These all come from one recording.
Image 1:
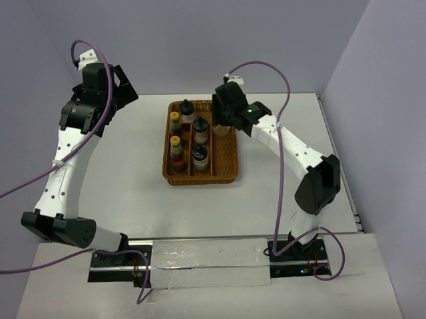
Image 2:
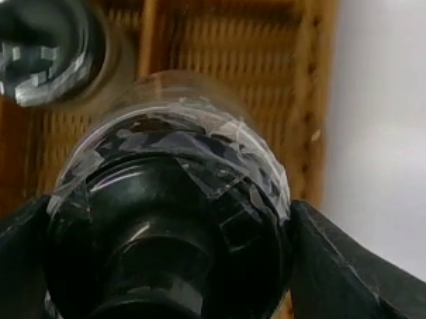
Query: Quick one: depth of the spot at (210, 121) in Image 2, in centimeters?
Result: 13.6 cm
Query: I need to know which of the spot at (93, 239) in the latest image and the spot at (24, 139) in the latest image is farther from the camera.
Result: the spot at (24, 139) in the latest image
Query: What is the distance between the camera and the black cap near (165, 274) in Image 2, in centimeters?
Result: 10.0 cm
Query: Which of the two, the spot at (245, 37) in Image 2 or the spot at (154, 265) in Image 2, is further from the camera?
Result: the spot at (245, 37) in Image 2
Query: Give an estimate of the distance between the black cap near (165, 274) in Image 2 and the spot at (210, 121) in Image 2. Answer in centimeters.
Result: 4.7 cm
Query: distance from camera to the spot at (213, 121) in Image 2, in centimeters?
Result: 13.6 cm
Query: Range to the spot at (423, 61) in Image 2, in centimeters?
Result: 35.7 cm
